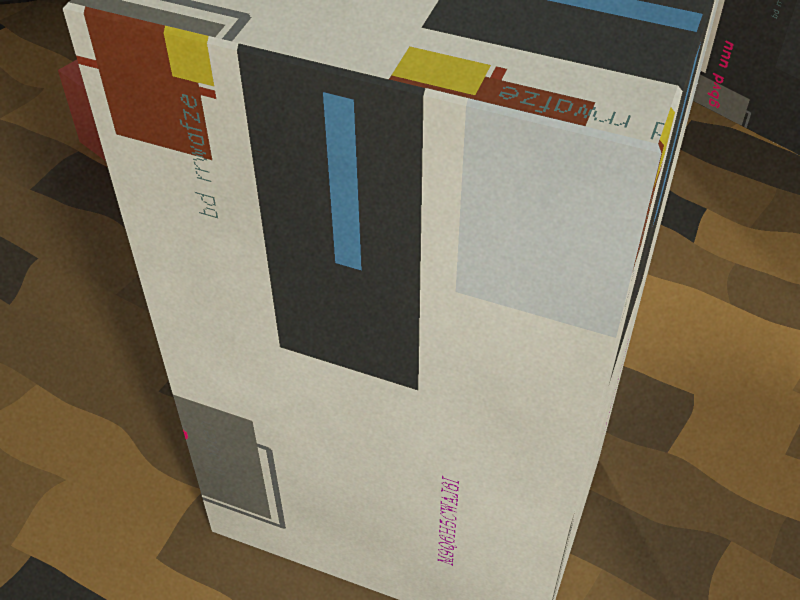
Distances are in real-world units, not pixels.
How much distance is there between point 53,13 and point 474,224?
0.355 meters

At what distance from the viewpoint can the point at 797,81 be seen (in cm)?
38.1

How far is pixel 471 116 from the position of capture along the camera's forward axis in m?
0.152

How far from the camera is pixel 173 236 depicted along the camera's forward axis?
0.659 feet

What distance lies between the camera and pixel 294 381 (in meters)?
0.223

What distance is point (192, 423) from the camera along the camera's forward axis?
0.254 metres

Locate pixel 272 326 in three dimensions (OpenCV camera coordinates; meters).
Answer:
(-0.025, 0.005, 0.211)

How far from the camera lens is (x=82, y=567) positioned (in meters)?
0.291

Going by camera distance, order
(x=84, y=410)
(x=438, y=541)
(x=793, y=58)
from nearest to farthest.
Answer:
(x=438, y=541)
(x=84, y=410)
(x=793, y=58)

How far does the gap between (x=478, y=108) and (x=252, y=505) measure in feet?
0.513

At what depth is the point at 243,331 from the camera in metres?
0.216

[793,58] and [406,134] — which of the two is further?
[793,58]

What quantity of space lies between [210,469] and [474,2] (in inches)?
5.86

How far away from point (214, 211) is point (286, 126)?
0.030 m

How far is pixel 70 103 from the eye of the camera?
39.1 cm

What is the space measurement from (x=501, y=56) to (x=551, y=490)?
97 mm

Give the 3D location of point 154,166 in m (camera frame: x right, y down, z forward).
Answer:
(-0.044, -0.024, 0.188)

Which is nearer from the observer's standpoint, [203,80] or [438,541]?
[203,80]

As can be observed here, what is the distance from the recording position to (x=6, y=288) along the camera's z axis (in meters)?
0.358

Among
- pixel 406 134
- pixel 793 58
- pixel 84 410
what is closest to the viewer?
pixel 406 134

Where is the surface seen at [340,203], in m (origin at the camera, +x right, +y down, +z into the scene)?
(-0.010, -0.016, 0.176)

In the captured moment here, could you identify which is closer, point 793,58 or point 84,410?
point 84,410

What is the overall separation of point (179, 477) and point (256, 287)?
0.411ft
